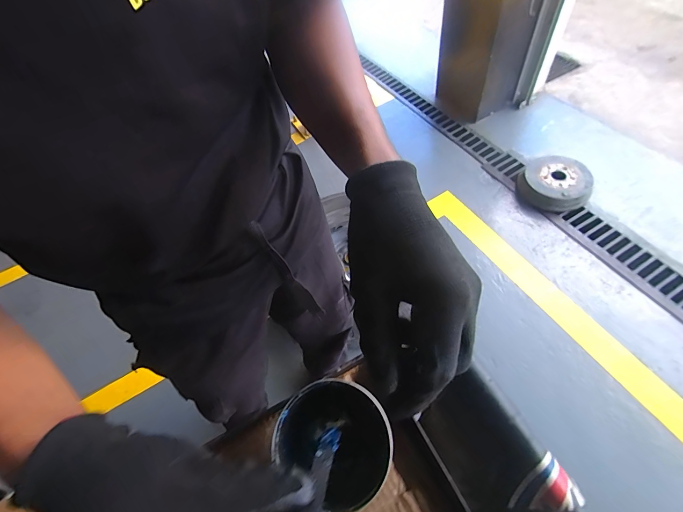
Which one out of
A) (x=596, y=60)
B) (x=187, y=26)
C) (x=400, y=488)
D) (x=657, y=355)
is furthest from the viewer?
(x=596, y=60)

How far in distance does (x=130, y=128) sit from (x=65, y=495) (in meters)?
0.204

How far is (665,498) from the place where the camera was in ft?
3.172

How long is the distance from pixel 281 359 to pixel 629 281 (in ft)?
4.636

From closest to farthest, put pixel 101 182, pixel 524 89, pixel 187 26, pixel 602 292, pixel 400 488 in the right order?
pixel 187 26, pixel 101 182, pixel 400 488, pixel 602 292, pixel 524 89

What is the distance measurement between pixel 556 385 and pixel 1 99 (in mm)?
1454

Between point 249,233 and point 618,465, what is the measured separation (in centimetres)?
133.2

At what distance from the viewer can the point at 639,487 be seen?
983 millimetres

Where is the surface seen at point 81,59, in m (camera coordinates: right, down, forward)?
(-0.129, -0.097, 0.165)

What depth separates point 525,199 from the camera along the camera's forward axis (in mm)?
1545

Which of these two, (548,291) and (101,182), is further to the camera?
(548,291)

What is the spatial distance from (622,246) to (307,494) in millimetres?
1752

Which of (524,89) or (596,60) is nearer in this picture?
(524,89)

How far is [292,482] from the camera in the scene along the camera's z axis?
216mm

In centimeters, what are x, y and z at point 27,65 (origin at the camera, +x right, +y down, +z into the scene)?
(-14.6, -8.9, 15.5)

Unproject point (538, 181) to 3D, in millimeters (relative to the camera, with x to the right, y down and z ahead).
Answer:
(876, -331, 1480)

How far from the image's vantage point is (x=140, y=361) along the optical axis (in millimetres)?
498

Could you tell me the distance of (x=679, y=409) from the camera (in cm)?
110.2

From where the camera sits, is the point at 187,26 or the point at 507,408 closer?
the point at 187,26

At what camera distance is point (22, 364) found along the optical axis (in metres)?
0.226

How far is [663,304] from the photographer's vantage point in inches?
51.61

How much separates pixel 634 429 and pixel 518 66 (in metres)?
1.557

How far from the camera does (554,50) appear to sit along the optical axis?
173.0cm
